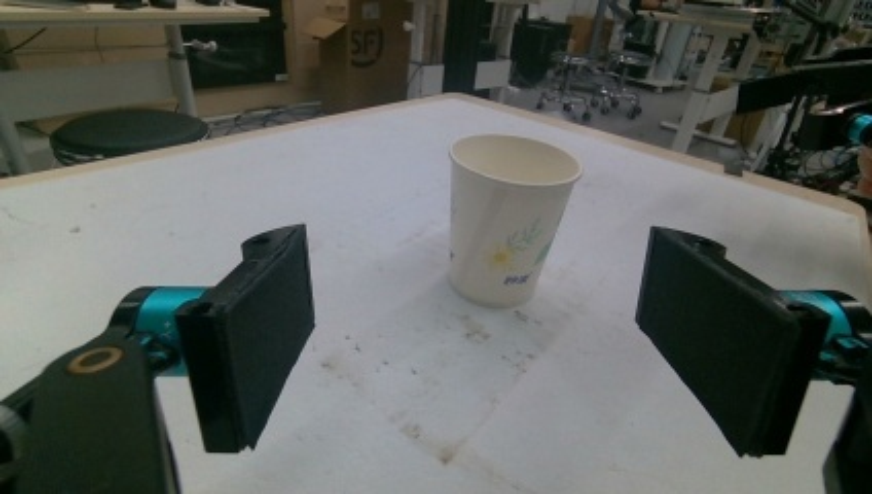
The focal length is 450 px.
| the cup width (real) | 5.5 centimetres. |
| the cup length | 9.6 centimetres. |
